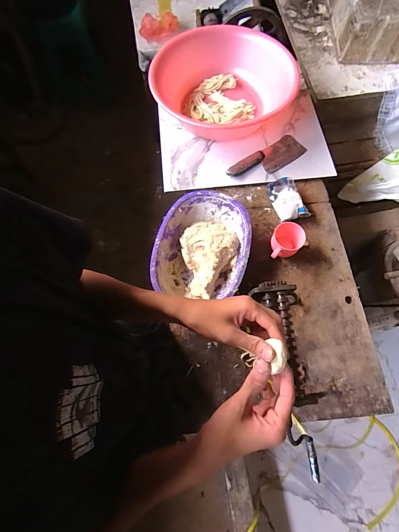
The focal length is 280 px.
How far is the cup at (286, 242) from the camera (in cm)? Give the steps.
Opposite edges: (287, 221), (287, 257)
Actual span ≈ 9.1 cm
Span in the image = 257 − 221 = 36 px
Depth = focal length × actual span ÷ span in the image = 280 × 9.1 ÷ 36 = 70.8 cm
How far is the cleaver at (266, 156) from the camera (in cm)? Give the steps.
Opposite edges: (231, 177), (296, 140)
Actual span ≈ 21.6 cm
Span in the image = √((296 − 231)² + (177 − 140)²) = 75 px
Depth = focal length × actual span ÷ span in the image = 280 × 21.6 ÷ 75 = 80.6 cm
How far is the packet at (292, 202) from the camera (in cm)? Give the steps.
Opposite edges: (275, 180), (296, 219)
Actual span ≈ 11.9 cm
Span in the image = √((296 − 275)² + (219 − 180)²) = 44 px
Depth = focal length × actual span ÷ span in the image = 280 × 11.9 ÷ 44 = 75.7 cm
